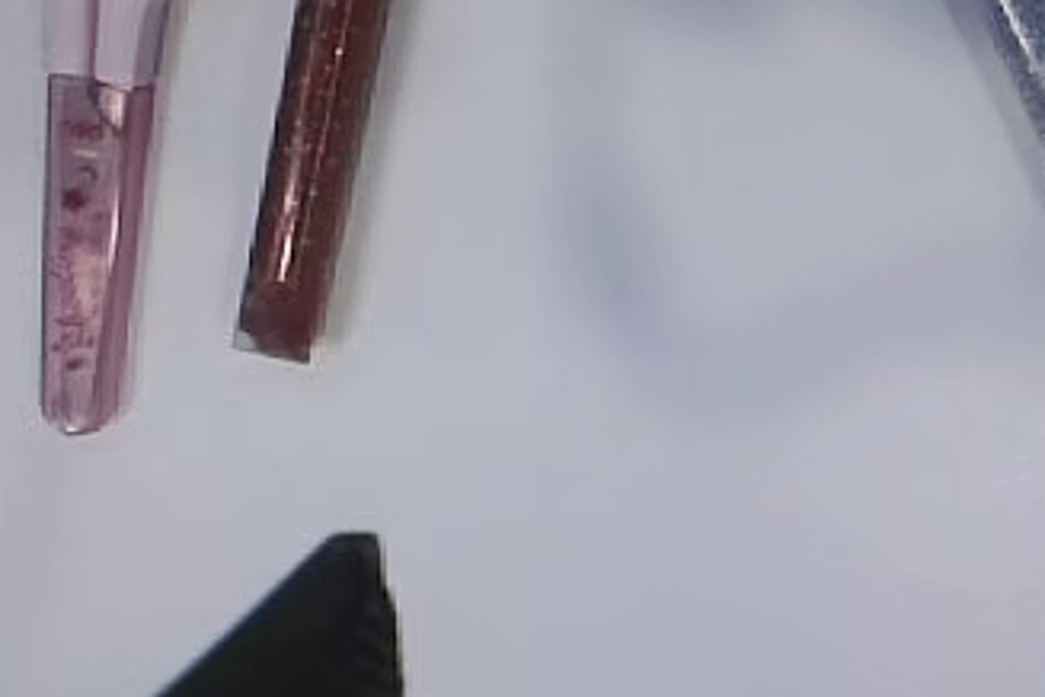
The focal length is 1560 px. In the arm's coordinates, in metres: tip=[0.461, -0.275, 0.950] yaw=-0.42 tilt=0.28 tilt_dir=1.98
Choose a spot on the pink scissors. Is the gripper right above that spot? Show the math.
Pink scissors: at (100, 78)
Where the gripper would land: (897, 179)
Error right in the image ≈ -0.145 m
Error up in the image ≈ 0.014 m
Image right, in the arm's axes = (cos(yaw), sin(yaw)) = (cos(-0.42), sin(-0.42)) = (0.913, -0.408)
Image up, in the arm's axes = (-sin(yaw), cos(yaw)) = (0.408, 0.913)
Move = error right × image right + error up × image up = -0.145 × (0.913, -0.408) + 0.014 × (0.408, 0.913) = (-0.127, 0.072) m
Target = tip + move = (0.461, -0.275) + (-0.127, 0.072) = (0.334, -0.203) m
Length of the move = √((-0.127)² + 0.072²) = 0.146 m
Lined up (within 0.02 m)? 0.146 ≥ 0.02, so no
